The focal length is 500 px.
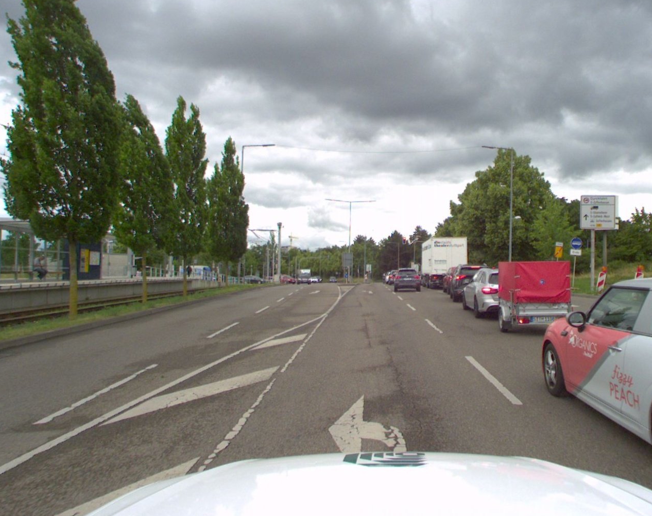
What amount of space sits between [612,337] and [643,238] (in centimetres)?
7265

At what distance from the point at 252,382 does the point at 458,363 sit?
3134 mm

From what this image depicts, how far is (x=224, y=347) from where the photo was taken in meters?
9.79

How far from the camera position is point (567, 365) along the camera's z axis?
5.11 meters

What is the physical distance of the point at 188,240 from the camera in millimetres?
25642

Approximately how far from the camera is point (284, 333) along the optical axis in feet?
37.1

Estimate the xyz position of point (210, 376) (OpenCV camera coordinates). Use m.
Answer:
(-1.54, 1.62, 7.10)

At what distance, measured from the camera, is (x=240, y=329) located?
12.5m

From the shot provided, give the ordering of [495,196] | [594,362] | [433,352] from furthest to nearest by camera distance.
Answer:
[495,196], [433,352], [594,362]

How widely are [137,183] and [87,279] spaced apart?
44.2 ft

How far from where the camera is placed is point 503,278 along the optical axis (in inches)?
445

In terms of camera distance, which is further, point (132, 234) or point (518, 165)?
point (518, 165)

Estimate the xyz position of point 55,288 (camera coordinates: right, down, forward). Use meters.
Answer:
(-12.14, 1.39, 24.20)

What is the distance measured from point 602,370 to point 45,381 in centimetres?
703

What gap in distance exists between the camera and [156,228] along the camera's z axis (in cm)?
2095

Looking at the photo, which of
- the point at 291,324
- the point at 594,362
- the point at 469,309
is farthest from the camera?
the point at 469,309

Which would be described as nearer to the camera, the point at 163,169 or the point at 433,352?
the point at 433,352

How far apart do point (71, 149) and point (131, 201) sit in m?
7.66

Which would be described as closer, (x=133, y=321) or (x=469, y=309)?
(x=133, y=321)

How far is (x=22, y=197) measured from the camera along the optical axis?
14.7m

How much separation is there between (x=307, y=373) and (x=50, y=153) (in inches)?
435

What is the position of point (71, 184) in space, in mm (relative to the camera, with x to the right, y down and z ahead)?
(-7423, -2122, 15704)

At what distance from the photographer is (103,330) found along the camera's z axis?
13.0 metres
